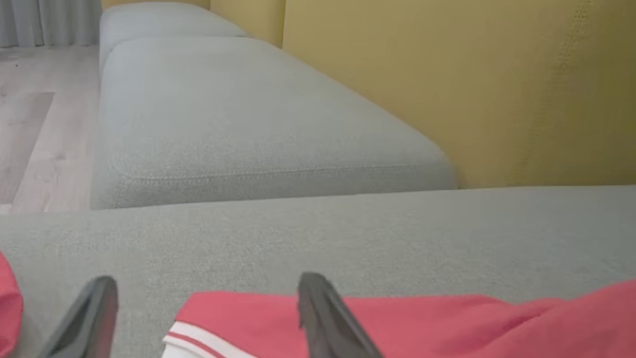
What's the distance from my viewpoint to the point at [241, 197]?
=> About 65.5 centimeters from the camera.
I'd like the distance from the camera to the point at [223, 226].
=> I'd say 43.2 centimeters.
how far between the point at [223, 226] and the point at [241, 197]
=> The distance is about 22.5 centimeters.
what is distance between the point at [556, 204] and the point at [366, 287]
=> Looks like 29.2 centimeters.
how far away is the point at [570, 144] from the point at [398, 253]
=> Just about 47.6 centimeters.
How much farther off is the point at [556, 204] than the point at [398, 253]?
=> Something like 14.4 centimeters.
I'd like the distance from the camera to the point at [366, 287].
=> It's roughly 35.9 centimeters from the lens.
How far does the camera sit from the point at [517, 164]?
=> 78.8 centimeters.
